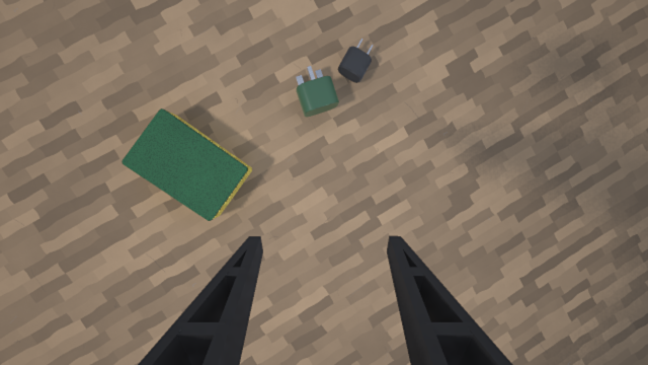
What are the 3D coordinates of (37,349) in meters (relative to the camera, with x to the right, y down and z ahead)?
(-0.301, 0.175, 0.295)

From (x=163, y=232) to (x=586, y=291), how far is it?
515 mm

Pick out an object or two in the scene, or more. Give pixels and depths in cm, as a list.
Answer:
- sponge (186, 164): 27.2 cm
- plug (316, 93): 28.1 cm
- charger (354, 63): 29.3 cm

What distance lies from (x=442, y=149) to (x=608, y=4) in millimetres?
275

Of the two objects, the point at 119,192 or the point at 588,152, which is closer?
the point at 119,192

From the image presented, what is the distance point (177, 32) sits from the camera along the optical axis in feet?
0.98

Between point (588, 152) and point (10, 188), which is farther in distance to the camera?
point (588, 152)

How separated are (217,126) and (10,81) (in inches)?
8.14

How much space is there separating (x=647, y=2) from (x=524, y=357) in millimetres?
467

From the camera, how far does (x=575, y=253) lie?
13.83 inches

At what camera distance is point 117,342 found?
303 millimetres

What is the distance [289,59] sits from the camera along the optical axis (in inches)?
12.21

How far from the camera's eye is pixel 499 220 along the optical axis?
1.116 feet

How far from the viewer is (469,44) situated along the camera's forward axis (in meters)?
0.33

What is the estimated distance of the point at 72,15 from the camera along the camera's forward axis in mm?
288

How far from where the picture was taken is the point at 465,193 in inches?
13.18

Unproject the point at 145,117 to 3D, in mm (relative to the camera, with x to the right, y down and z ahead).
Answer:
(-190, -69, 298)
